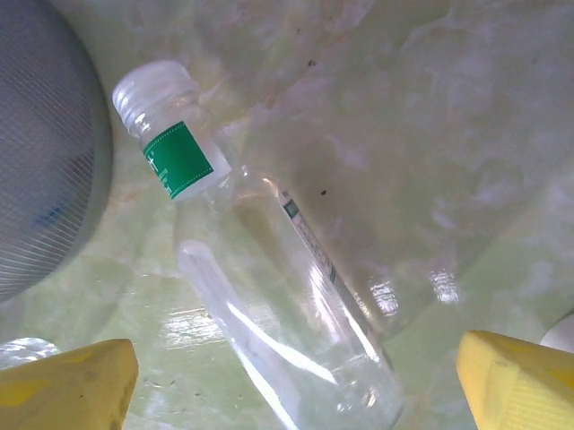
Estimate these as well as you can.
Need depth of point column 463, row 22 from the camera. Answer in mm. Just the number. 177
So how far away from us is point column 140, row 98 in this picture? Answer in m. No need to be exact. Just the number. 0.16
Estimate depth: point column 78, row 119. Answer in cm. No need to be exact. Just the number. 19
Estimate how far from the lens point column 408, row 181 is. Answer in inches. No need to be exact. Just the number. 8
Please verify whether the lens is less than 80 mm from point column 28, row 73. No
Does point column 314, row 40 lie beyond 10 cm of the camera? Yes
